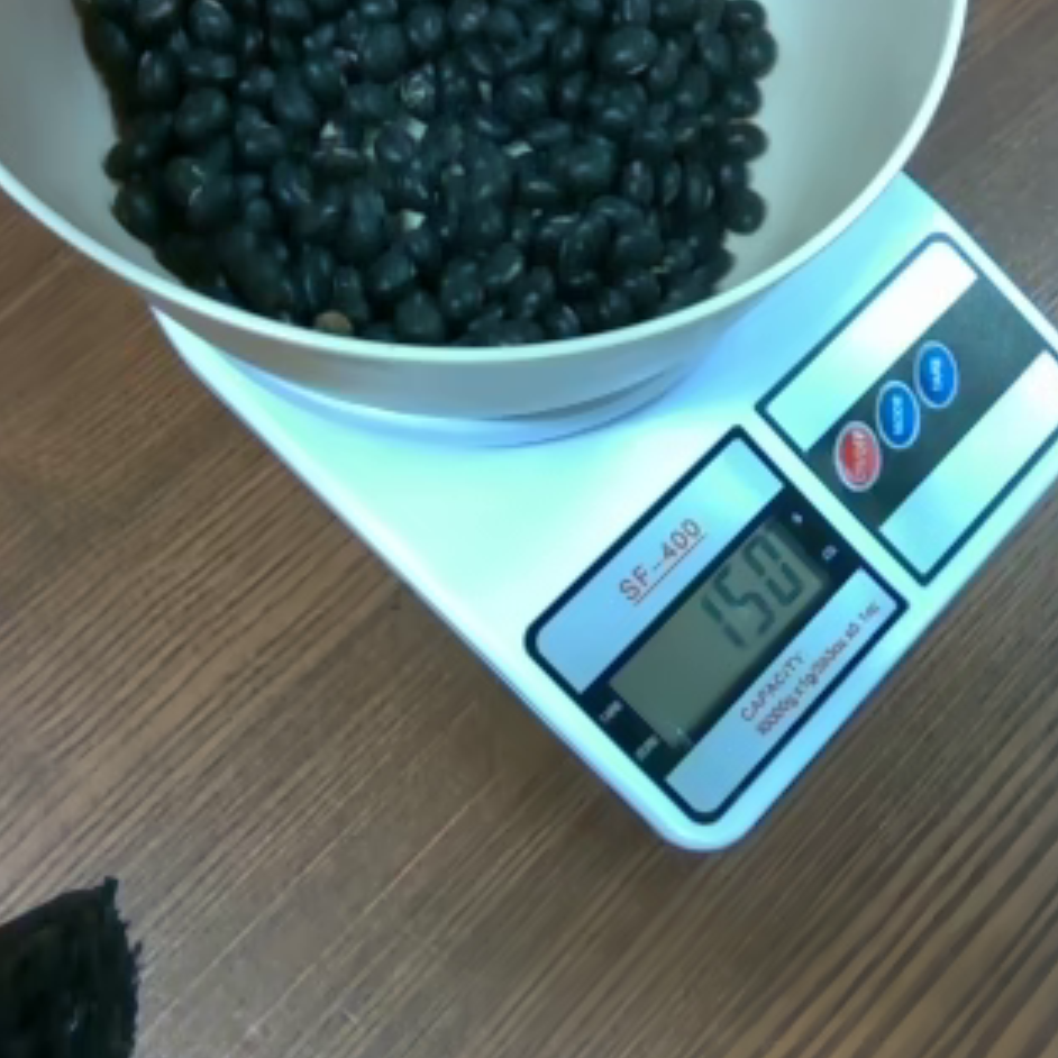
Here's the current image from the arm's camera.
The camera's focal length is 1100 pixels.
To sit at the horizontal centre of the frame, the white scale seen at (699, 564) should move left.
From the display seen at (726, 631), the spot where the white scale seen at (699, 564) is lies, in the camera's frame, 6 mm left, 14 mm up and 1 mm forward.
